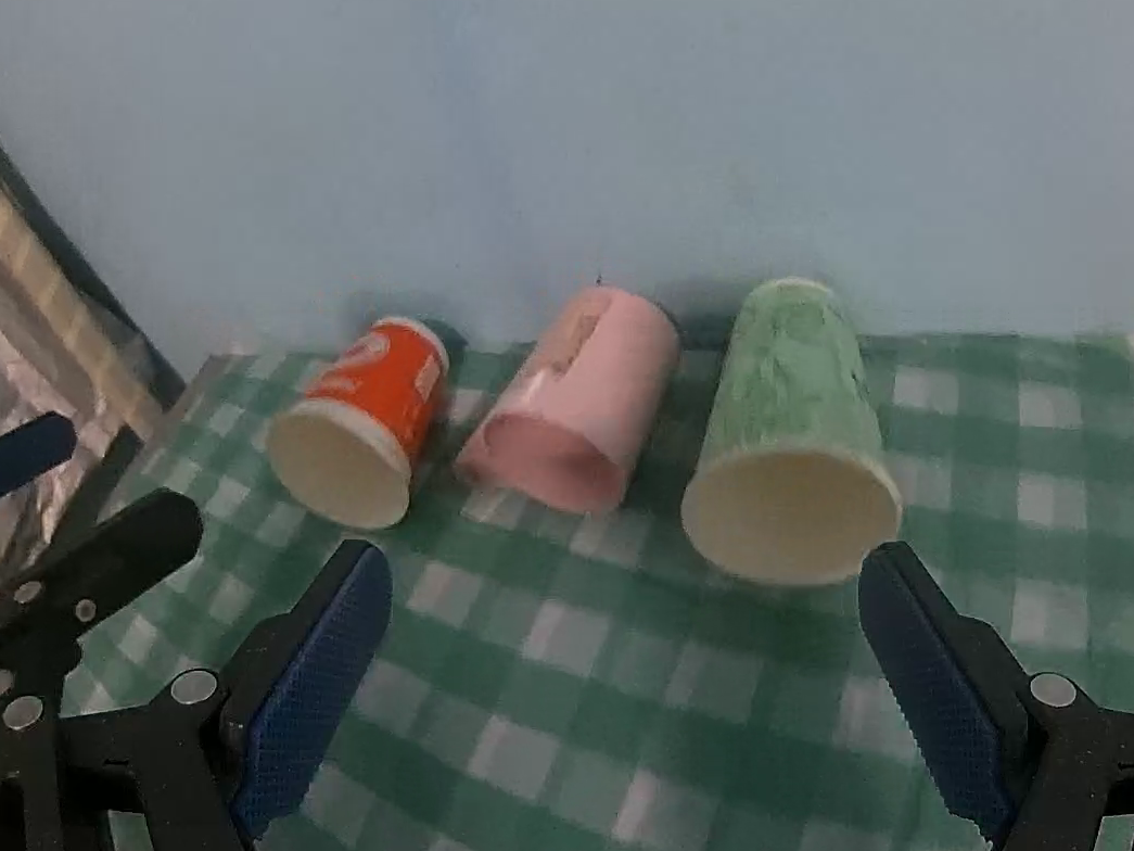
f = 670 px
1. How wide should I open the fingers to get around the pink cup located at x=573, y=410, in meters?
About 0.067 metres across.
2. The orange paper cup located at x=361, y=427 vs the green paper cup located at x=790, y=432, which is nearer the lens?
The green paper cup is the nearer one.
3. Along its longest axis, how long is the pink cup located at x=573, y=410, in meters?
Around 0.115 metres long.
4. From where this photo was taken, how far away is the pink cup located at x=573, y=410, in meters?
Looks like 0.285 metres.
